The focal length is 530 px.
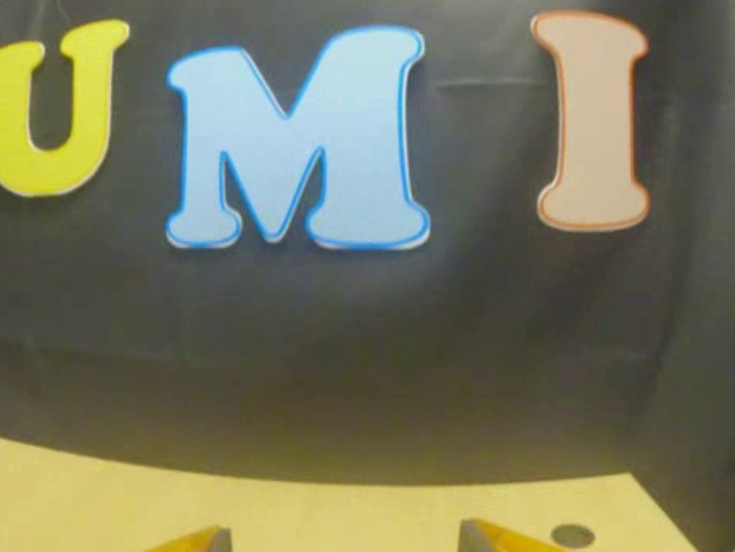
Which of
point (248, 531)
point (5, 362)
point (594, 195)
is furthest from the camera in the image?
point (5, 362)

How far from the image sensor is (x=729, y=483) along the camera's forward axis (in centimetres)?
59.8

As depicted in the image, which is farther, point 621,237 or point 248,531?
point 621,237

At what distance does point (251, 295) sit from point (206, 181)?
0.172 meters

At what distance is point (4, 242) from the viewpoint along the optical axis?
2.138 ft

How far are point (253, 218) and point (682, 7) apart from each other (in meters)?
0.683

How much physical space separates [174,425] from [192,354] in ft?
0.410

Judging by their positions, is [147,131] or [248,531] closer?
[248,531]

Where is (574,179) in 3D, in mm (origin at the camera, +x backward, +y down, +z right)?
(-572, -131, 248)

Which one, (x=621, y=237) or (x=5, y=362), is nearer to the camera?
(x=621, y=237)

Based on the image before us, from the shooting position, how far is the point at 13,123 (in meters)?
0.639

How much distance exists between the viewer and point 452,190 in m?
0.590

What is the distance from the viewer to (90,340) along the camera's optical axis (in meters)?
0.652

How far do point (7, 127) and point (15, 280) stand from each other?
0.279 meters

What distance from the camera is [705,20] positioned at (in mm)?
526

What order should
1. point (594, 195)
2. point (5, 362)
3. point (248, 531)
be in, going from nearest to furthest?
point (248, 531), point (594, 195), point (5, 362)

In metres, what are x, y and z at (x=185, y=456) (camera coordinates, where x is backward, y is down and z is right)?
(-0.655, 0.288, -0.255)

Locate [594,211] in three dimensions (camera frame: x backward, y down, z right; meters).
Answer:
(-0.574, -0.089, 0.273)

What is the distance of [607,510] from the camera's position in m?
0.454

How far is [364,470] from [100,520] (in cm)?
34.2

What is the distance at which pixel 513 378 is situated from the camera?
1.998 feet

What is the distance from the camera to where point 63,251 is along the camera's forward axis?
25.34 inches

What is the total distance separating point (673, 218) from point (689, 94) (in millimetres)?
192
